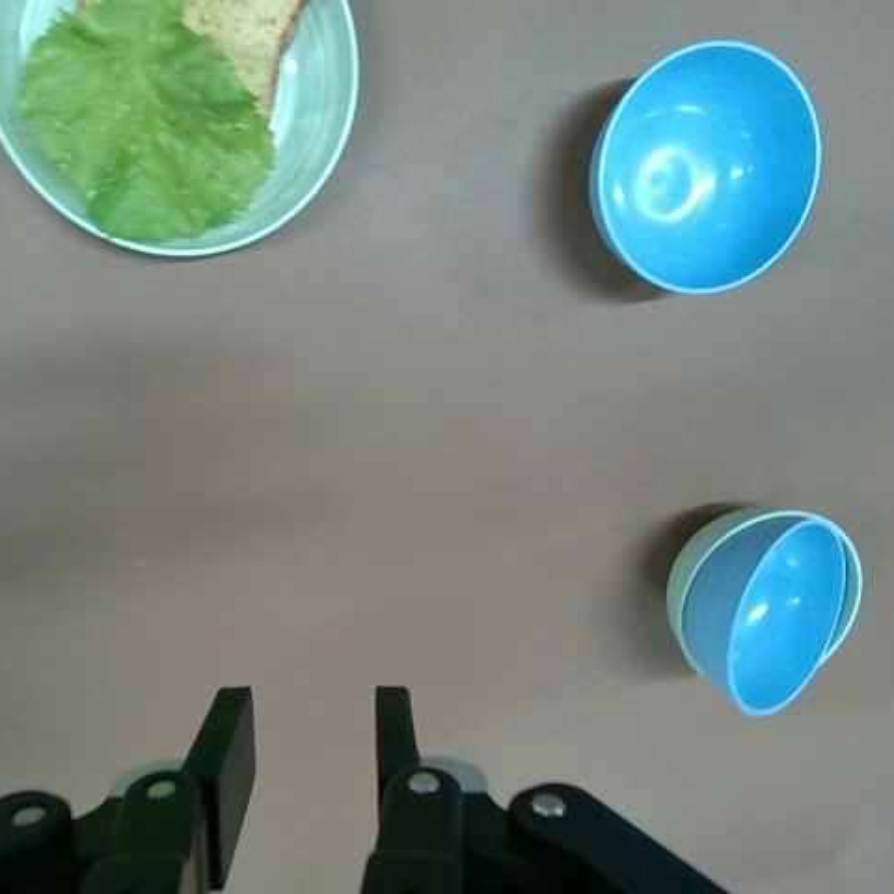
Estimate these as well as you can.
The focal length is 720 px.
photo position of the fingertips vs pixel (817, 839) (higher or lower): higher
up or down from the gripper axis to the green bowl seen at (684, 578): down
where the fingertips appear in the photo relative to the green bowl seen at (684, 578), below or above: below
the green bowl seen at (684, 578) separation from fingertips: 0.392 metres
